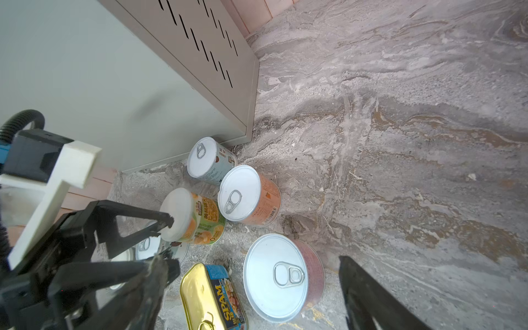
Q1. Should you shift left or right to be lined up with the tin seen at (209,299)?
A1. In the photo, the tin seen at (209,299) is found to the left of the gripper.

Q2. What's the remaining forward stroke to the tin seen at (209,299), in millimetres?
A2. Only counting the approach direction, the tin seen at (209,299) is forward of the fingertip plane by 75 millimeters.

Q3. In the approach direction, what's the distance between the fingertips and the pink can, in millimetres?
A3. For the fingertips to be even with the pink can, the arm must advance 62 millimeters.

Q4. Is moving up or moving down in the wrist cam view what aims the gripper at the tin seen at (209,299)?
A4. In the wrist camera frame, the gripper points at the tin seen at (209,299) by going down.

